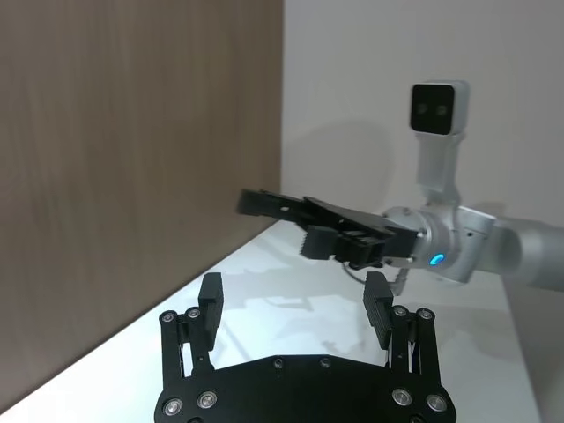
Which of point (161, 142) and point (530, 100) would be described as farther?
point (530, 100)

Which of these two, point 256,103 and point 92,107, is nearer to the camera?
point 92,107

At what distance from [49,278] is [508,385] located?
554 mm

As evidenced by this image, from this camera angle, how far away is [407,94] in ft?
2.285

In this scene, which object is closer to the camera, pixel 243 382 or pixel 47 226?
pixel 243 382

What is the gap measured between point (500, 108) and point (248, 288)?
564mm

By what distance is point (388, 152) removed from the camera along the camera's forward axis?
0.750 meters

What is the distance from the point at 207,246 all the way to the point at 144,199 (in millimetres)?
183

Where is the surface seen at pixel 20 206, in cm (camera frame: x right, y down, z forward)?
(-25.4, -0.6, 33.5)

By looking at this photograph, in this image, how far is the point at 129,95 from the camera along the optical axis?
1.398 ft

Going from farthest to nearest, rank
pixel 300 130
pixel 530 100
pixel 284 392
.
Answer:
pixel 300 130
pixel 530 100
pixel 284 392

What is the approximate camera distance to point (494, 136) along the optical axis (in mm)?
653

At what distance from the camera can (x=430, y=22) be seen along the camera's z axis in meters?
0.637

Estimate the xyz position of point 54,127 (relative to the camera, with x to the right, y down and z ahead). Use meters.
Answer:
(-0.232, -0.088, 0.351)

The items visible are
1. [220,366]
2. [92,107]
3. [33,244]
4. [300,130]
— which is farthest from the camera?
[300,130]

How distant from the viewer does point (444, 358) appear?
1.526 feet

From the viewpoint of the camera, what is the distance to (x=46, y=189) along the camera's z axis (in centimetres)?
35.5

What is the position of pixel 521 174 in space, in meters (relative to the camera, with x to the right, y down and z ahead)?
(0.458, -0.075, 0.655)

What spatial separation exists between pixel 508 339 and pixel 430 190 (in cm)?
33.3

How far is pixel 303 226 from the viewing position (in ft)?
0.928

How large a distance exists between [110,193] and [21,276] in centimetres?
12.9

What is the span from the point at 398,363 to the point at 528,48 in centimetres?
68.0

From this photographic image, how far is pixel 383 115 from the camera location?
2.392 ft
